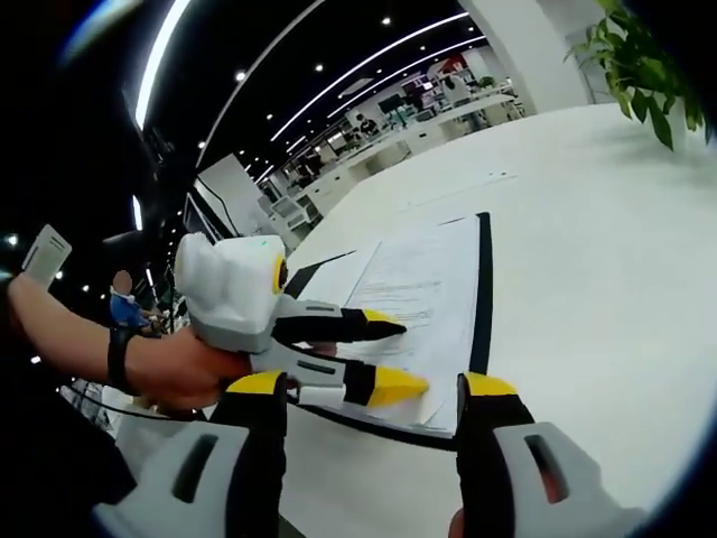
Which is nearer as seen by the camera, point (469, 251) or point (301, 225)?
point (469, 251)

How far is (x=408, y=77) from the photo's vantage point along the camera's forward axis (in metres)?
4.486

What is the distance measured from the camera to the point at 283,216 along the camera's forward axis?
11.034 feet

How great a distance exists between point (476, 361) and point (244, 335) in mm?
175

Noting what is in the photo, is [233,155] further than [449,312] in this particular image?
Yes

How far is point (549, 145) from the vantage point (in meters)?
0.372

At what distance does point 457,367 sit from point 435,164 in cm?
69.9

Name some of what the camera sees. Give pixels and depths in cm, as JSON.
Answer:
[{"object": "page", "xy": [427, 281], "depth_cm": 27.8}]

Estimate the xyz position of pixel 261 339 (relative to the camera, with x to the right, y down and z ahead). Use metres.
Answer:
(-0.067, 0.041, 0.136)

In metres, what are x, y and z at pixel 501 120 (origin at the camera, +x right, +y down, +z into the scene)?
(2.616, -3.012, 3.350)

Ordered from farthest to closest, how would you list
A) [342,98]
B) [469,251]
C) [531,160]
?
[342,98]
[531,160]
[469,251]

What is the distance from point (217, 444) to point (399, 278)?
0.949ft

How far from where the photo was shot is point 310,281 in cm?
51.0

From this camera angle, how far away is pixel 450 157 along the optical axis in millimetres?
666

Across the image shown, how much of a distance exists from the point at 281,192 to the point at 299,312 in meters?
5.651

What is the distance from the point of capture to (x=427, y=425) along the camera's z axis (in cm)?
14.5

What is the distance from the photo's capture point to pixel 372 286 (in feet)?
1.113

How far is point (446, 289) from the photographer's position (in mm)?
249
